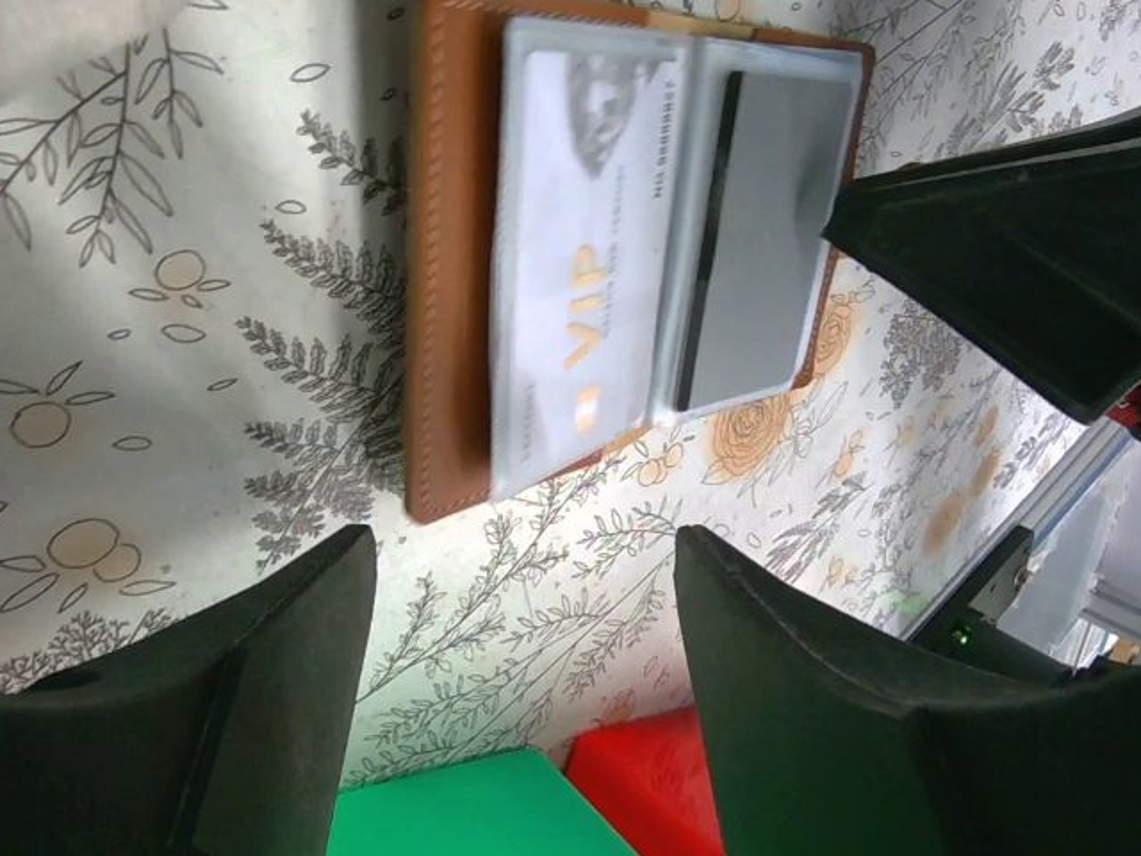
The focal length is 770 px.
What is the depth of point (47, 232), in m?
0.12
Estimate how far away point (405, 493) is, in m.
0.17
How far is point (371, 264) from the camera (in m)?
0.15
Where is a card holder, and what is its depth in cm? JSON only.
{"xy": [459, 40], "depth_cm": 12.7}
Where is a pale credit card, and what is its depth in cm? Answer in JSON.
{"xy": [583, 239], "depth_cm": 15.9}
